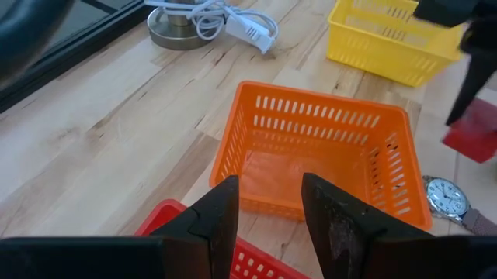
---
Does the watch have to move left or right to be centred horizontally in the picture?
left
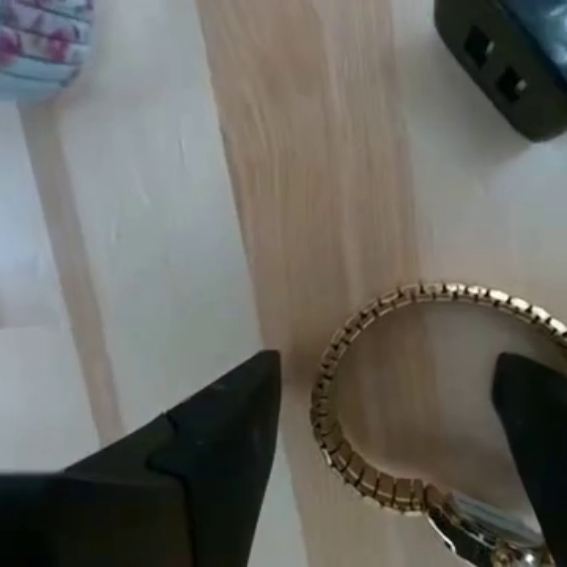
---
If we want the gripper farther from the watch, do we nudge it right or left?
right
